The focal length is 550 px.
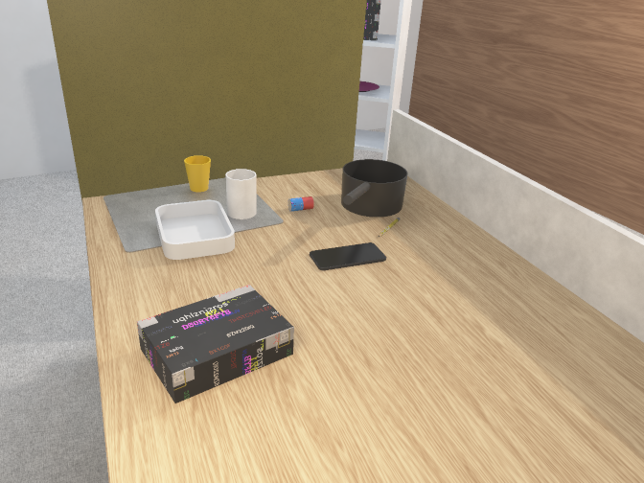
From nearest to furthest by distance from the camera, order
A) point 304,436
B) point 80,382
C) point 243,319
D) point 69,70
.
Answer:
point 304,436 < point 243,319 < point 69,70 < point 80,382

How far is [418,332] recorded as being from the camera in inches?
40.09

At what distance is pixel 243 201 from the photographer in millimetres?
1351

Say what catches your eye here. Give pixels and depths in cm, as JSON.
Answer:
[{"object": "battery", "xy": [301, 203], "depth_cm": 142.0}, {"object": "mug", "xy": [241, 194], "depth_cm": 133.9}, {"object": "pot", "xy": [375, 194], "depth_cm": 139.4}, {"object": "cup", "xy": [197, 172], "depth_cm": 146.8}]

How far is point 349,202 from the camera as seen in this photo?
123.5 cm

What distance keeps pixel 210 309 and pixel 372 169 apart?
29.53 inches

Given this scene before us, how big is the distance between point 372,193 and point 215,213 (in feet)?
1.31

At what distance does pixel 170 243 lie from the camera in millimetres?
1170

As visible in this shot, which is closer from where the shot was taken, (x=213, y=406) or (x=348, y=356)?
(x=213, y=406)

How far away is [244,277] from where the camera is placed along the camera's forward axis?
1146 millimetres

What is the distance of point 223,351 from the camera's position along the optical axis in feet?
2.79

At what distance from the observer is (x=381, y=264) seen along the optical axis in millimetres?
1220

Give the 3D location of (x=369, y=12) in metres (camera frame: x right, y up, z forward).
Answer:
(0.199, 0.959, 2.328)

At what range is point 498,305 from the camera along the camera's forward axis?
1.11 metres

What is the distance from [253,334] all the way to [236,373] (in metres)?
0.07

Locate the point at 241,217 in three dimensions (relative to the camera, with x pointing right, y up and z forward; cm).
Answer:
(-20.0, 6.1, 137.0)

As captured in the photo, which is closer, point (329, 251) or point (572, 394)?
point (572, 394)

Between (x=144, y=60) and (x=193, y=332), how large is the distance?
3.420 ft
